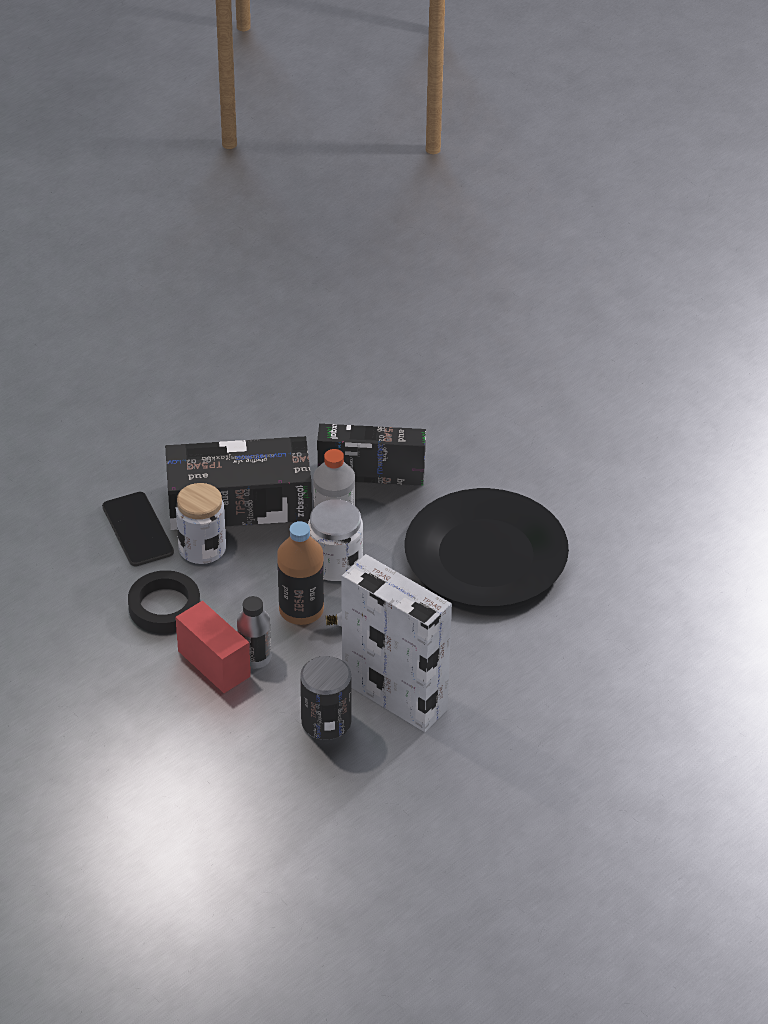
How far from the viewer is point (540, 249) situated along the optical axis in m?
4.560

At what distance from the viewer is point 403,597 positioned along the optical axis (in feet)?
11.947

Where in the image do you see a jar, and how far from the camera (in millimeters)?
(200, 523), 3936 millimeters

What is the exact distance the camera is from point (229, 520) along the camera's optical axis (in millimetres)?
4057

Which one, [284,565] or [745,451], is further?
[745,451]

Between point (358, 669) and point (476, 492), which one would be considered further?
point (476, 492)

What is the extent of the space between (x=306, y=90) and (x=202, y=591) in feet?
4.324

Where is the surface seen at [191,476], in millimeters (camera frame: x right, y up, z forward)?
(-303, 56, 4019)

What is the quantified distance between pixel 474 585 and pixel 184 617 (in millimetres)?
466

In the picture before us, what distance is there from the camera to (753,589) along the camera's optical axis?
3.979 m

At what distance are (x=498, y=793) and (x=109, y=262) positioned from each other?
4.448 ft

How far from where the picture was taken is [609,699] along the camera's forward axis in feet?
12.526

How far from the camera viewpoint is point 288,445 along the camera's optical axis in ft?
13.355

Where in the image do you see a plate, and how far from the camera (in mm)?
(486, 547), 4032 mm

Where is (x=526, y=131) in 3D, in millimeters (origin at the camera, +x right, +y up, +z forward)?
(268, 715, 4805)

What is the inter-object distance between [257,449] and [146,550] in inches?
9.44

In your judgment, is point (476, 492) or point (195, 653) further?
point (476, 492)

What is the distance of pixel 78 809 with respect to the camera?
366.3cm

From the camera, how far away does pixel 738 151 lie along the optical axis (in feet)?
15.641
